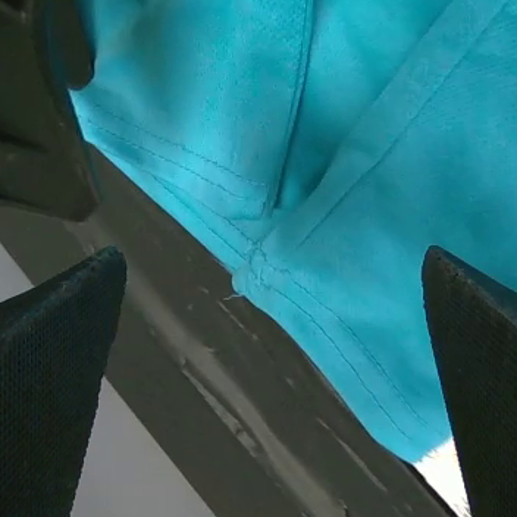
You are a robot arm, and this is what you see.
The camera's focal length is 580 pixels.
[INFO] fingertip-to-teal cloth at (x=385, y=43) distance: 7 cm
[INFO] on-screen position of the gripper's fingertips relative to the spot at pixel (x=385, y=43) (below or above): below
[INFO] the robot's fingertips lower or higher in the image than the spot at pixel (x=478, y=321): higher
